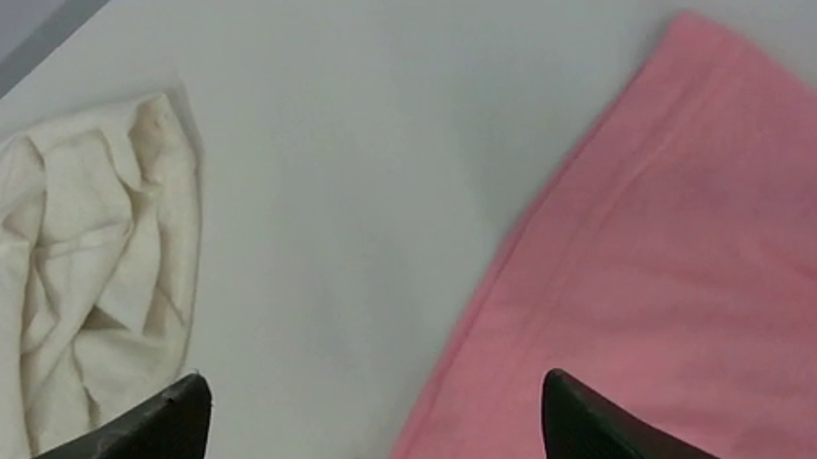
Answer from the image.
> If I wanted my jaws lined up with the pink cloth near (718, 264), how far would I slide sideways, in inches? Just the number. Use signs: + is left.
-4.4
> Along the approach direction, how far is the pink cloth near (718, 264) past the fingertips, in inches? Just the number.
2.7
